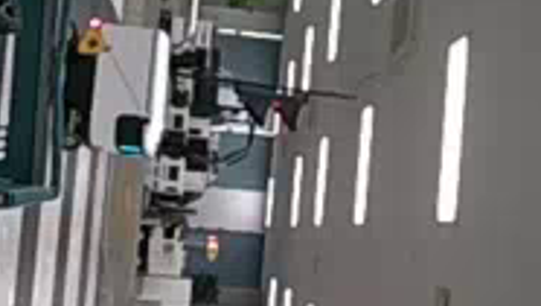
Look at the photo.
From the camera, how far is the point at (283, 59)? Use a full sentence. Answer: The point at (283, 59) appears at a camera distance of 13.44 m.
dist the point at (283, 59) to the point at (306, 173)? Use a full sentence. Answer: The point at (306, 173) lies at a distance from the point at (283, 59) of about 4.18 m.
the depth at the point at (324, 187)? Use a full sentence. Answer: The camera sees the point at (324, 187) at a depth of 8.70 m.
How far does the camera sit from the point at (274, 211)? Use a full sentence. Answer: The depth of the point at (274, 211) is 13.19 m.
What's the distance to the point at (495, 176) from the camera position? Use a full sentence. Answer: Along the camera's viewing axis, the point at (495, 176) is 3.73 m out.
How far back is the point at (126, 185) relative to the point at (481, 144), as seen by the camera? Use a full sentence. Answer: The depth of the point at (126, 185) minus the depth of the point at (481, 144) comes out to 3.19 m.
